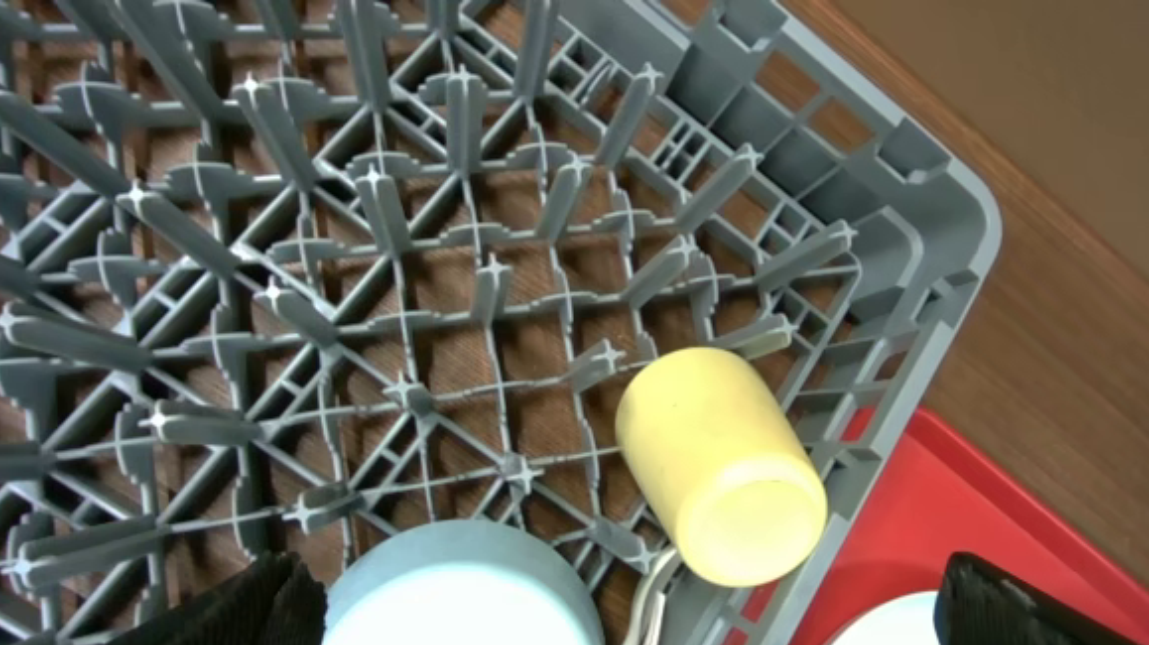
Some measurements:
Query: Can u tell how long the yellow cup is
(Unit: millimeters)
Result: Approximately 101 mm.
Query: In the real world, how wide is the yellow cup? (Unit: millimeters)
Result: Approximately 62 mm.
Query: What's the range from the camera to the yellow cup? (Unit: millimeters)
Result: Approximately 224 mm.
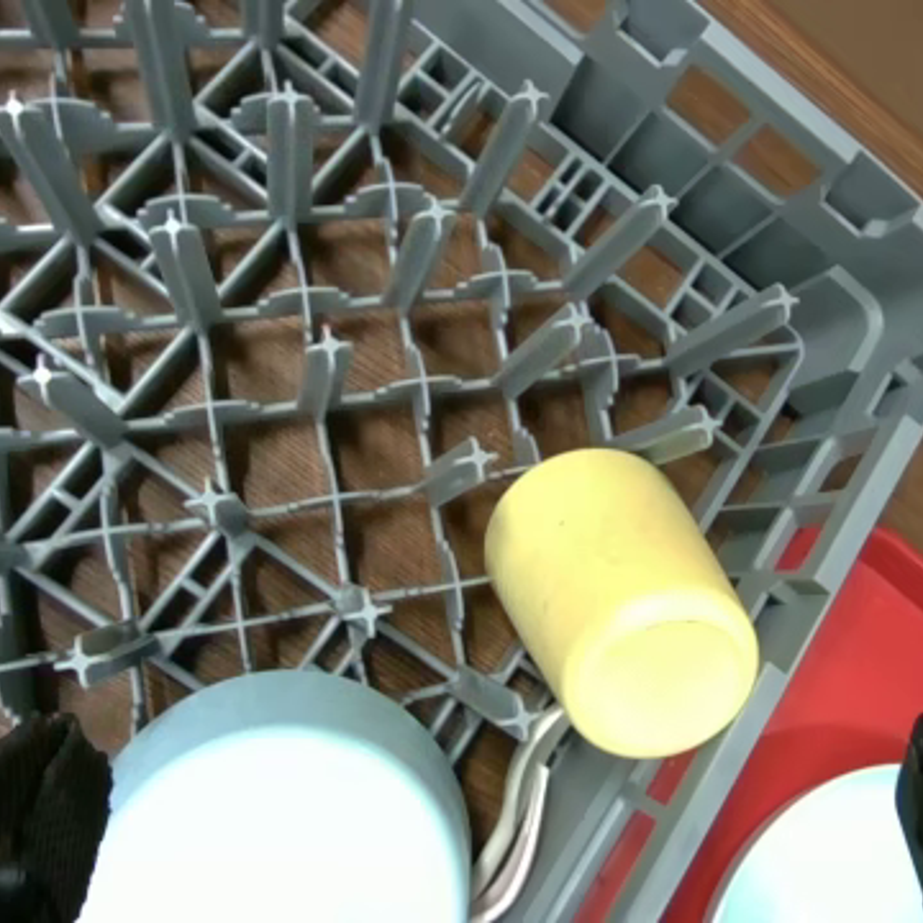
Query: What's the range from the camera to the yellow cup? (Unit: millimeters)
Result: Approximately 223 mm.
